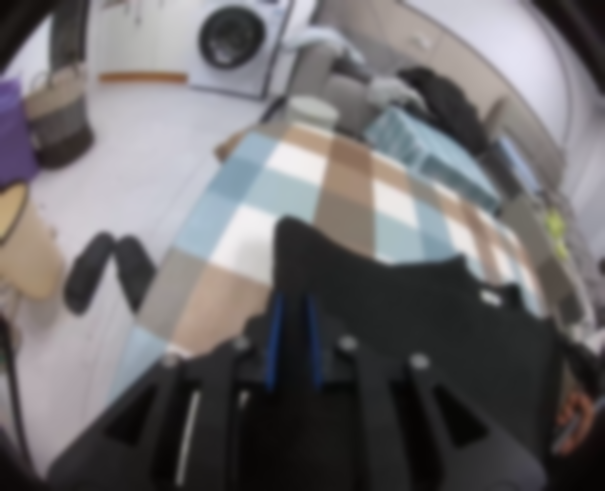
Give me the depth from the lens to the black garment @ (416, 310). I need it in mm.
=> 197 mm
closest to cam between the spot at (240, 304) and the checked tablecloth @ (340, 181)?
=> The spot at (240, 304)
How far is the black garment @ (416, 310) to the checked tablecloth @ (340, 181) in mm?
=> 190 mm
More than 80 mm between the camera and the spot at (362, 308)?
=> Yes
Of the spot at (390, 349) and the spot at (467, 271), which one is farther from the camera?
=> The spot at (467, 271)
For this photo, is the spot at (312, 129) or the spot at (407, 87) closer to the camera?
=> The spot at (312, 129)
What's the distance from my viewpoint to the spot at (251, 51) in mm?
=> 1247 mm
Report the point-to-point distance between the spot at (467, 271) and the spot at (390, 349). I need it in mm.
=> 184 mm
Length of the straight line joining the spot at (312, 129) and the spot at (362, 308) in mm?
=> 317 mm
